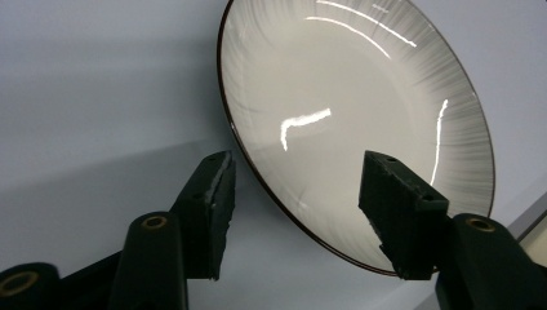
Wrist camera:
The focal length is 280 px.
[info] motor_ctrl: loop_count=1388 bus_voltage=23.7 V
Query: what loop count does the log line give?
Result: 1388
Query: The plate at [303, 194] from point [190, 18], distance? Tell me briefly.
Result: They're about 11.1 centimeters apart.
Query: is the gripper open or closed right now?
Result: it's open
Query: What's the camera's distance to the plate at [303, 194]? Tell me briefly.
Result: I'd say 13.5 centimeters.
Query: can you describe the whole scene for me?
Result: a shiny, pale round dish with a thin dark rim sits on a plain, light grey-white surface, with bright light reflections on it. two black gripper fingers reach in from the bottom of the view, one of them overlapping the dish's edge.
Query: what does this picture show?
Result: it's a close-up from a gripper camera of an empty, glossy pale plate with a dark rim, with two black fingers in front.
